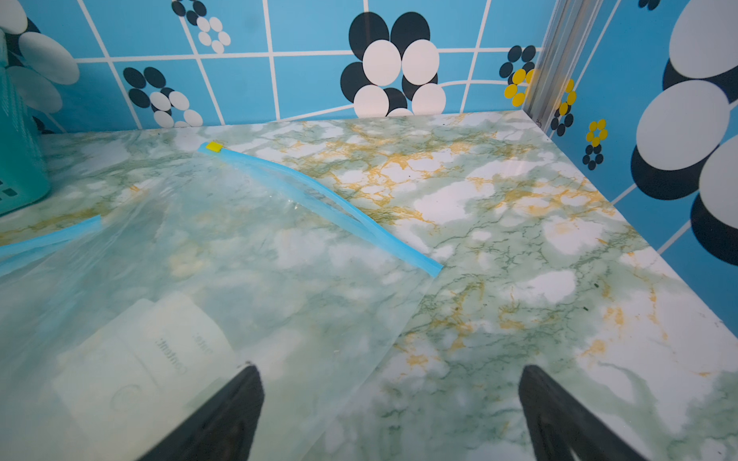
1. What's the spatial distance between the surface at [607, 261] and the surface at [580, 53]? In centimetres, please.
Roughly 29.4 cm.
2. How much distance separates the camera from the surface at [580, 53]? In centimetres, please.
Roughly 34.2 cm.
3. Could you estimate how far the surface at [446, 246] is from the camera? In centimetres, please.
Roughly 22.8 cm.
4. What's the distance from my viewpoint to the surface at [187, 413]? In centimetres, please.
Roughly 15.8 cm.
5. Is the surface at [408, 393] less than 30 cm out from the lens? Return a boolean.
True
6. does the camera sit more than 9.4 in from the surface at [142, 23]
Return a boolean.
True
